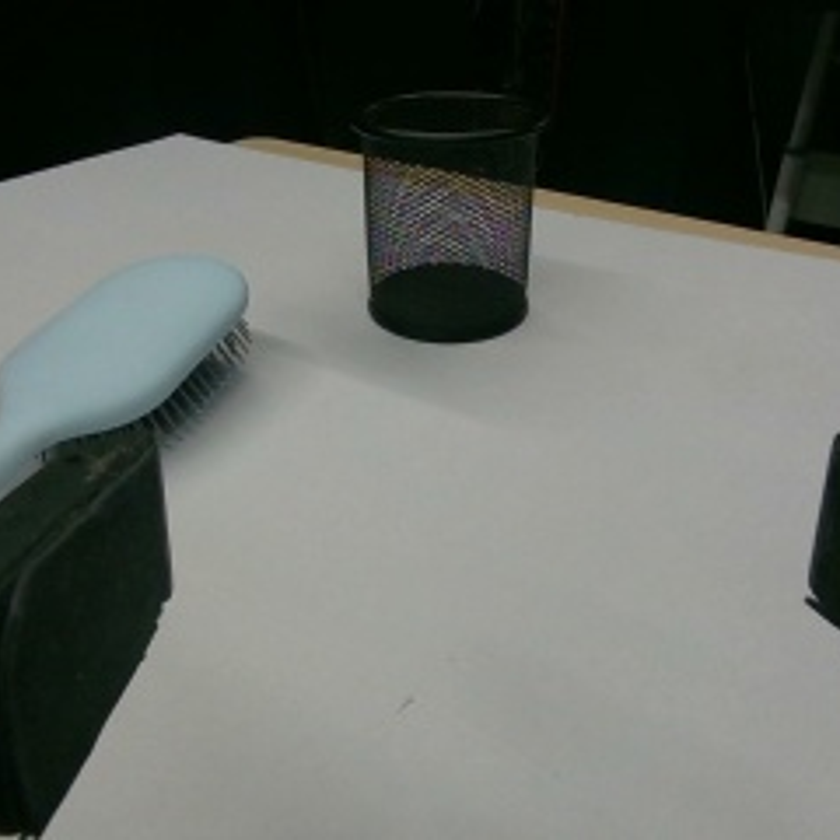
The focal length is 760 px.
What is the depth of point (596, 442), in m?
0.299
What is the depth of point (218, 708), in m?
0.203
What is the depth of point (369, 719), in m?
0.200
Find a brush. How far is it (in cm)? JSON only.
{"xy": [127, 362], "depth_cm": 27.8}
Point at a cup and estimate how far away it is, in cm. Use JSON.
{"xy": [446, 138], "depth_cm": 30.7}
